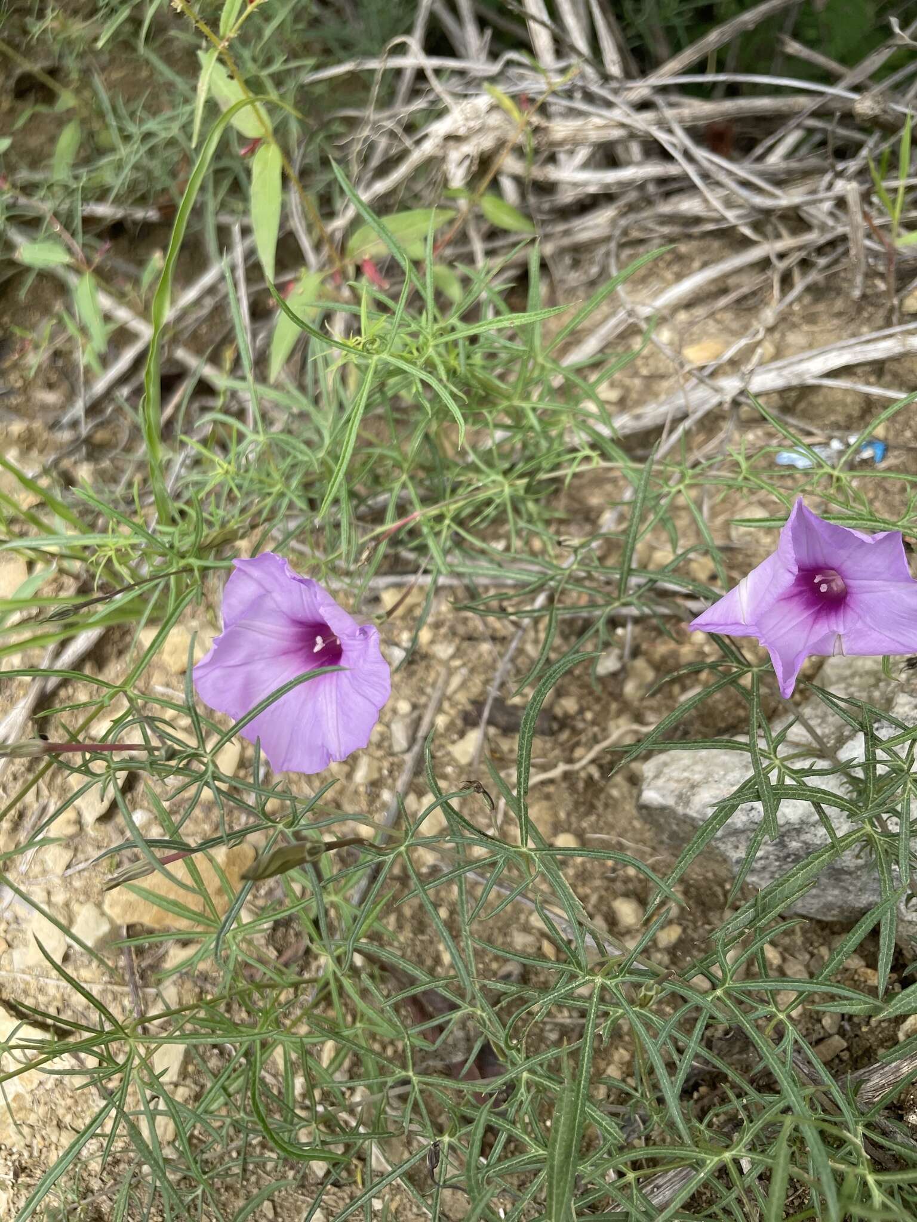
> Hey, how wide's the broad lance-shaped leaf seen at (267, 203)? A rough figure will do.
1 cm
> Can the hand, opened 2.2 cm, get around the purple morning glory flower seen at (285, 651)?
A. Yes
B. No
B
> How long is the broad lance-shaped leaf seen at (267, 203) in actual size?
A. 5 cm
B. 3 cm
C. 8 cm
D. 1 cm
A
